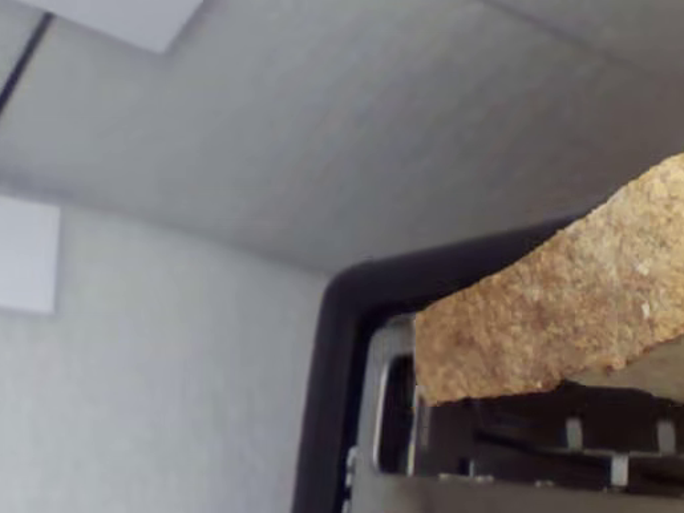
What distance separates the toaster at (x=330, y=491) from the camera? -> ~0.438 m
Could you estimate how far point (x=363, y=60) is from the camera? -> ~0.470 m
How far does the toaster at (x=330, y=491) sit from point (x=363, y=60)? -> ~0.200 m
